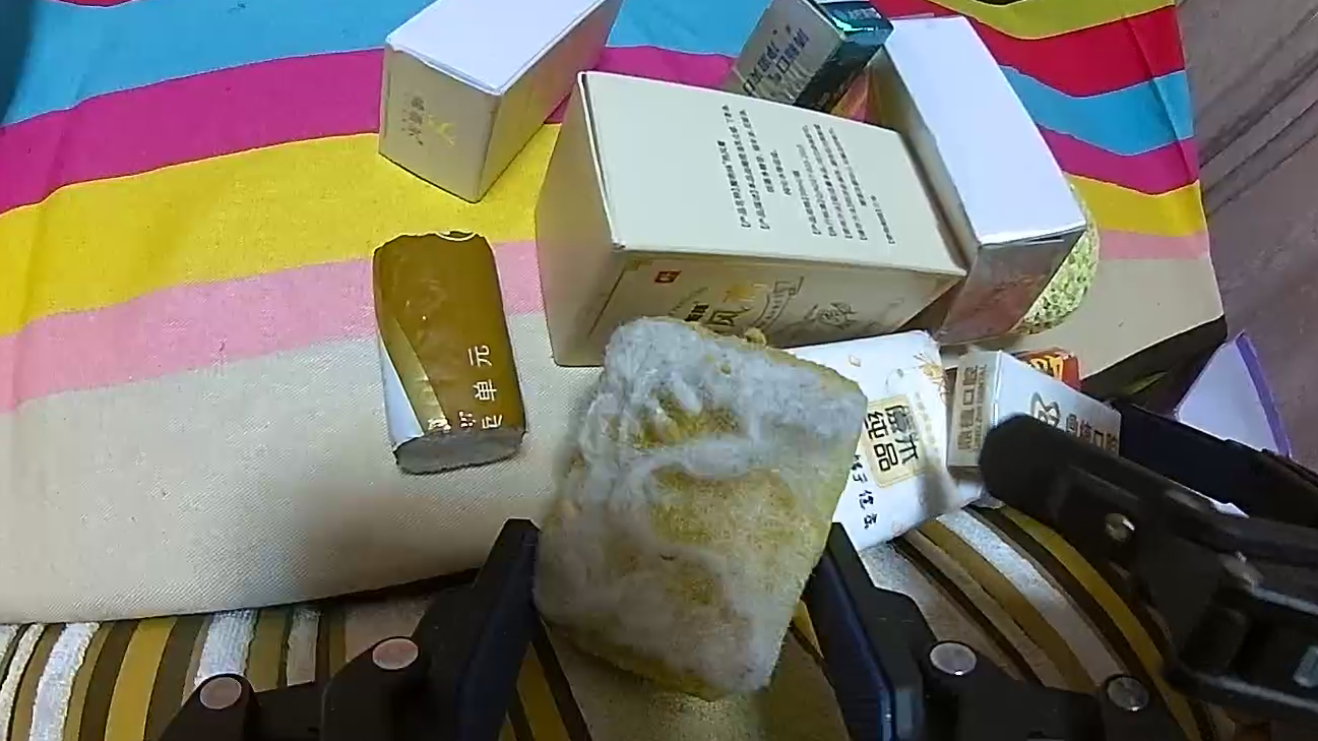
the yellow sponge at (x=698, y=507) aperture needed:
4.5cm
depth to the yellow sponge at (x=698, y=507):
9.4cm
